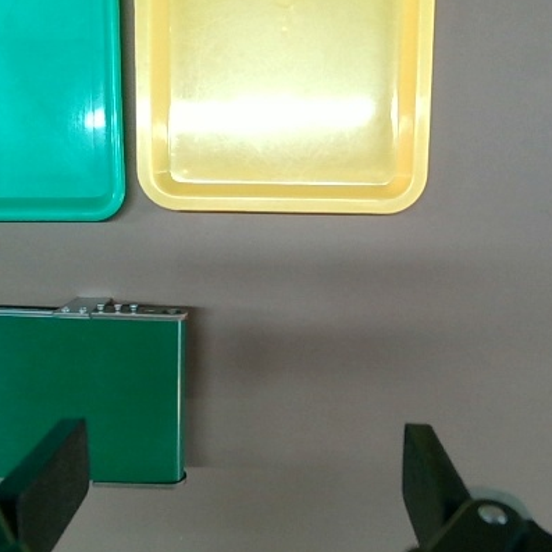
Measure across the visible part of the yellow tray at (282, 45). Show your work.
True size ≈ 26.5 cm
Edges: (136, 59), (431, 59)
Size in pixels = 431 − 136 = 295 px
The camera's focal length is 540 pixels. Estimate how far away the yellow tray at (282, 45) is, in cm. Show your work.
Depth = focal length × true size / size in pixels = 540 × 26.5 / 295 = 48.5 cm
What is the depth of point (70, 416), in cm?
47.2
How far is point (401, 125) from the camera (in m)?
0.51
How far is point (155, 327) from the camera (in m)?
0.47
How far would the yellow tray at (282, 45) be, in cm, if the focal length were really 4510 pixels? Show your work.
Depth = focal length × true size / size in pixels = 4510 × 26.5 / 295 = 405.1 cm
